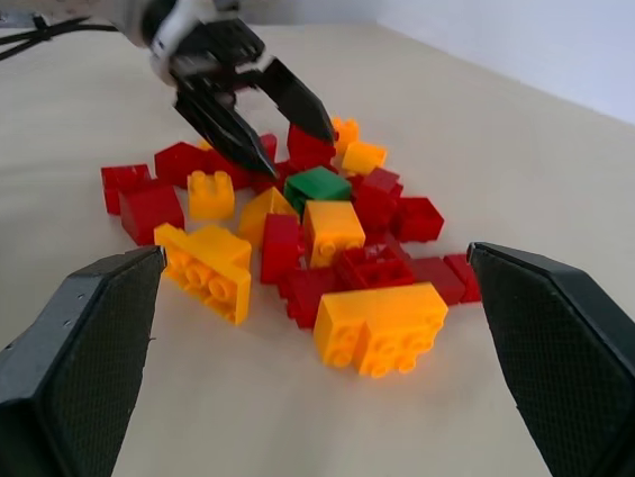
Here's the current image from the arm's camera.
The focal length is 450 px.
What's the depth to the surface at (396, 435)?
roughly 0.194 metres

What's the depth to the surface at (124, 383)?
roughly 0.076 metres

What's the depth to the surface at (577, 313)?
roughly 0.069 metres

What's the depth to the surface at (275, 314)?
roughly 0.242 metres

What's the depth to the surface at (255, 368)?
roughly 0.211 metres

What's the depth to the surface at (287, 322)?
roughly 0.239 metres

